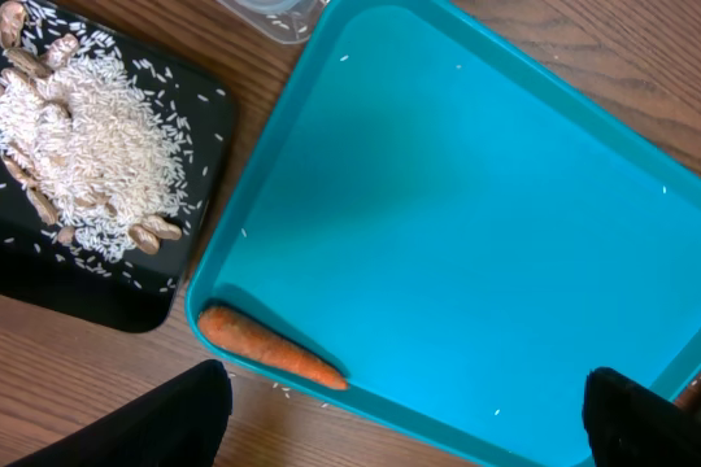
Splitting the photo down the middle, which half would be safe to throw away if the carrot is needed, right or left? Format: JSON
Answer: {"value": "right"}
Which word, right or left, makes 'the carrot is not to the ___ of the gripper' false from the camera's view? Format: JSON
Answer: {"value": "left"}
